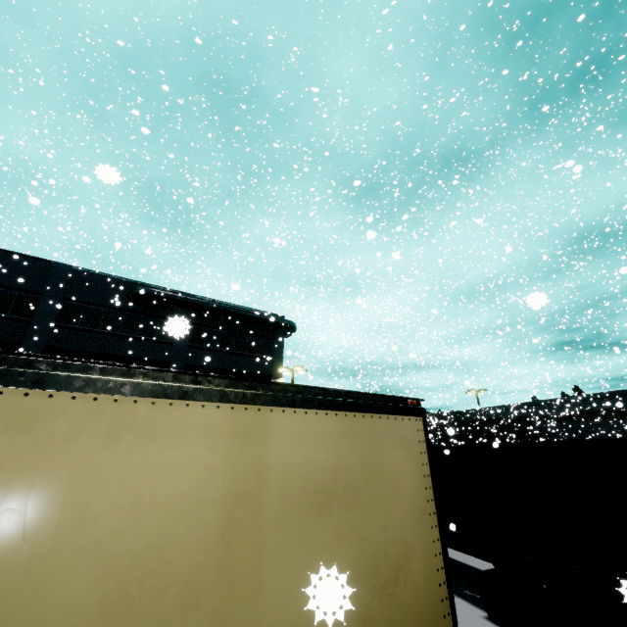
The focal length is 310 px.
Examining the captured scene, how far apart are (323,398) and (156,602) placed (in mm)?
1859

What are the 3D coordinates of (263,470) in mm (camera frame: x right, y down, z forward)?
(-414, 1289, 2570)

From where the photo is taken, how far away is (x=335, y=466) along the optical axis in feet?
9.66

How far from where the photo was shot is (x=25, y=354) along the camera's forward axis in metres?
2.00

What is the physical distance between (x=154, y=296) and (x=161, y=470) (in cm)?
2248

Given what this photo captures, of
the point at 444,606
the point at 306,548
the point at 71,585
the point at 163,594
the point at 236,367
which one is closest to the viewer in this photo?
the point at 71,585

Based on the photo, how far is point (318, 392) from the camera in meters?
3.18

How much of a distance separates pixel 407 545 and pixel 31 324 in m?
23.6

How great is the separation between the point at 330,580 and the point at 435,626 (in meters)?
2.87

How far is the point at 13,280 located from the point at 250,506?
24635 mm

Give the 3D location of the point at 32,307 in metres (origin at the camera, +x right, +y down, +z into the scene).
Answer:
(-15.68, -0.36, 17.52)

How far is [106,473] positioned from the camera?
2023 millimetres

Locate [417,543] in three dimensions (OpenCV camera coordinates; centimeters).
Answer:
(105, 231, 315)

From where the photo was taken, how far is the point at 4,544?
169 centimetres

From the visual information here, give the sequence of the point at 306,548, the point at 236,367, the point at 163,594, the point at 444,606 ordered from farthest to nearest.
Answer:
1. the point at 236,367
2. the point at 444,606
3. the point at 306,548
4. the point at 163,594

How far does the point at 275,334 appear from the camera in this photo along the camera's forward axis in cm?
2777

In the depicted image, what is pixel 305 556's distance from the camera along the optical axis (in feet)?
8.25

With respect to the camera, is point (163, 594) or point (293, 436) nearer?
point (163, 594)

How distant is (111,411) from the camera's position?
7.06 feet

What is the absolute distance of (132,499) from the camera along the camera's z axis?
6.73ft

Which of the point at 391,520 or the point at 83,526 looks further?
the point at 391,520

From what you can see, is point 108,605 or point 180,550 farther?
point 180,550

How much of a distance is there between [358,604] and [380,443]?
51.9 inches
